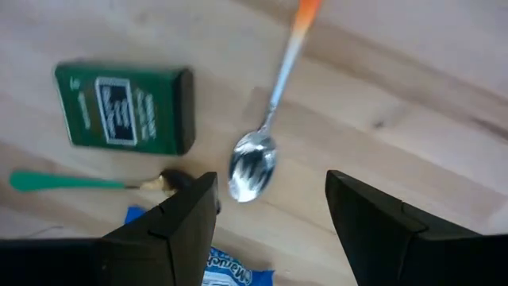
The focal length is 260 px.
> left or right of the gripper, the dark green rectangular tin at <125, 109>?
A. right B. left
B.
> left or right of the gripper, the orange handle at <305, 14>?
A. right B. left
A.
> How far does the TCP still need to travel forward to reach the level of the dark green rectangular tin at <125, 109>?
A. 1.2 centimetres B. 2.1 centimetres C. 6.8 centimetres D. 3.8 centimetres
C.
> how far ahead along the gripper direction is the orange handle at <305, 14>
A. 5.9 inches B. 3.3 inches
B.
